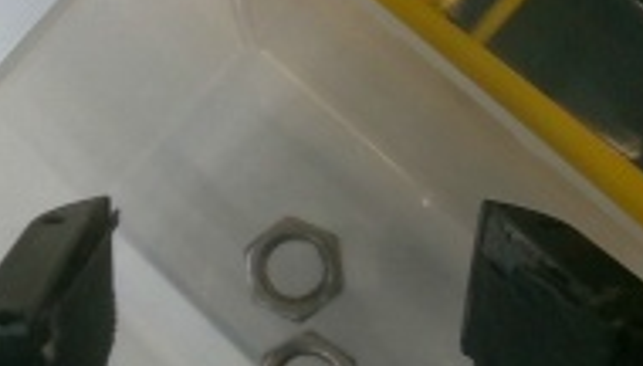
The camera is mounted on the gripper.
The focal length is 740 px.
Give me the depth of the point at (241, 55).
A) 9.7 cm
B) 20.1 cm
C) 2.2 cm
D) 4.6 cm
B
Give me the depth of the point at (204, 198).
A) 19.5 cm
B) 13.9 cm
A
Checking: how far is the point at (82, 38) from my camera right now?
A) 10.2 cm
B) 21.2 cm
A
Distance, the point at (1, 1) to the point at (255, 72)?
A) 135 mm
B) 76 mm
B
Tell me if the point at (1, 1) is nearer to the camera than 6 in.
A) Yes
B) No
B
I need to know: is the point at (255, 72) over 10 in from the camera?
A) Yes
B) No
B
